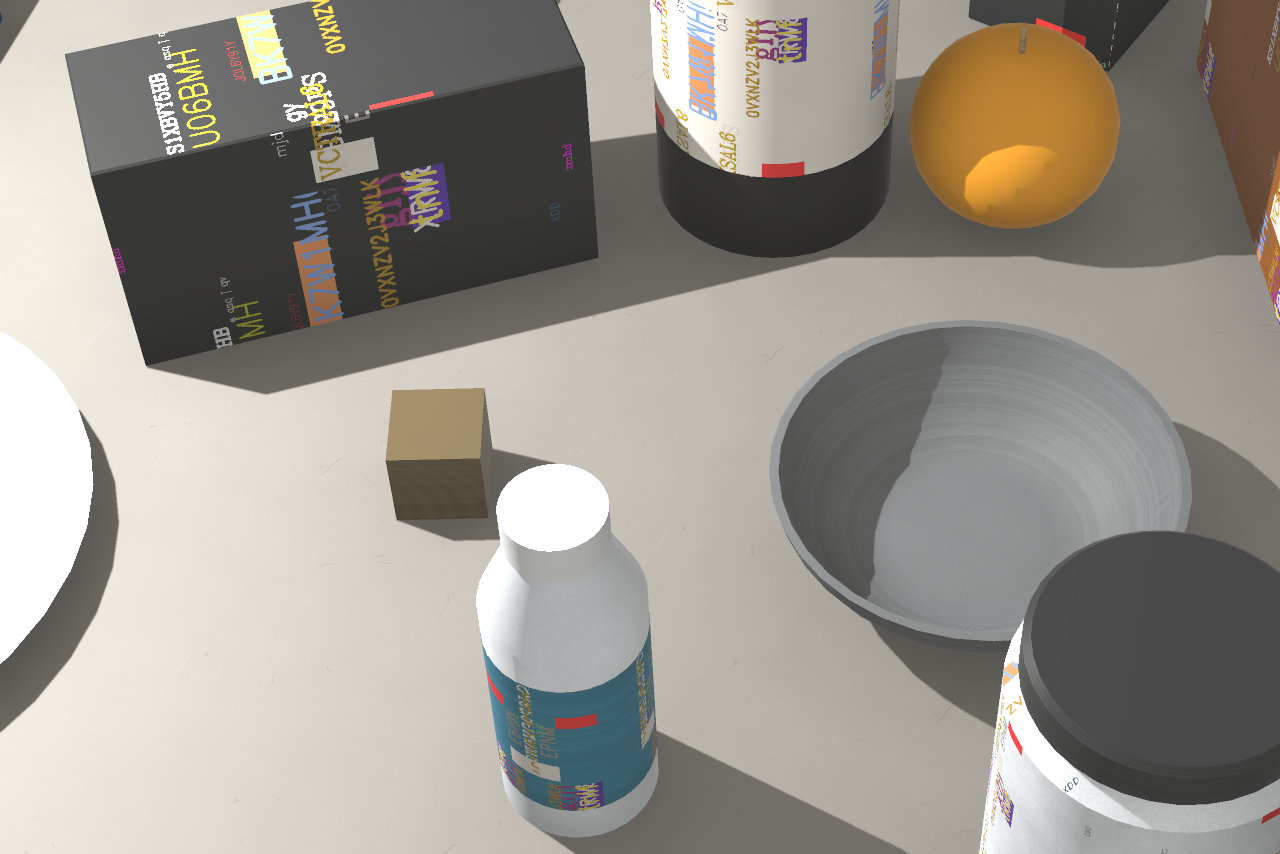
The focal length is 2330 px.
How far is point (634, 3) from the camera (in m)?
0.961
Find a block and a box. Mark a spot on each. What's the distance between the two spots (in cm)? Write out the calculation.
Block: pixel (439, 454), depth ~ 76.2 cm
Box: pixel (334, 162), depth ~ 79.2 cm
Gap across the image ~ 10.6 cm
Depth gap = 79.2 - 76.2 = 3.0 cm
Straight-line distance = sqrt(gap across the image**2 + depth gap**2) = sqrt(10.6**2 + 3.0**2) = 11.0 cm
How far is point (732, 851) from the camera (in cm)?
69.5
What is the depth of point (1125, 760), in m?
0.536
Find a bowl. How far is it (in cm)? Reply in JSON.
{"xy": [967, 474], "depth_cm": 78.2}
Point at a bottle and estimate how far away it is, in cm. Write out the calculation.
Position in the image: (568, 657)
Opposite edges: (484, 656), (650, 644)
Apparent size = sqrt((650 - 484)**2 + (656 - 644)**2) = 166 px
Actual size ~ 4.7 cm
Depth = focal length * actual size / apparent size = 2330 * 4.7 / 166 = 66.0 cm
